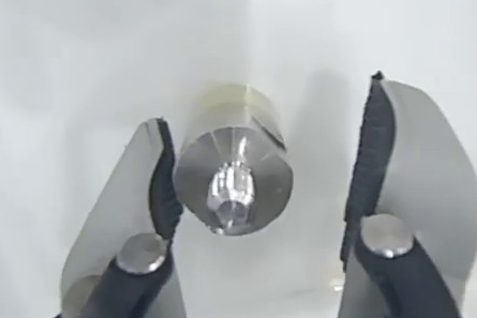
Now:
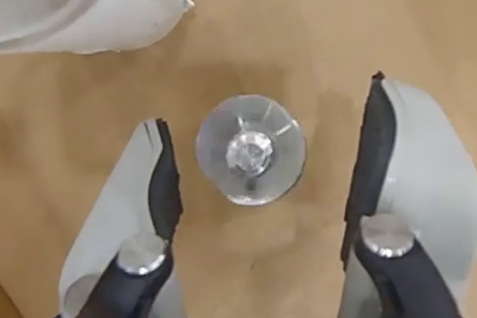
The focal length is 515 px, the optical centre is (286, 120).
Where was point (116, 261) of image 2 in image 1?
on the gripper
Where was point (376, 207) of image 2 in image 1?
on the gripper
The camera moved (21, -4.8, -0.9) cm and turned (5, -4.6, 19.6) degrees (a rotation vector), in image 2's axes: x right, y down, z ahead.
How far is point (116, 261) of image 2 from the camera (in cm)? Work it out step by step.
In image 1: it moves with the camera, so can't triangulate
Depth ≈ 8.7 cm
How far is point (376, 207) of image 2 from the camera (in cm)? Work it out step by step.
In image 1: it moves with the camera, so can't triangulate
Depth ≈ 10.2 cm
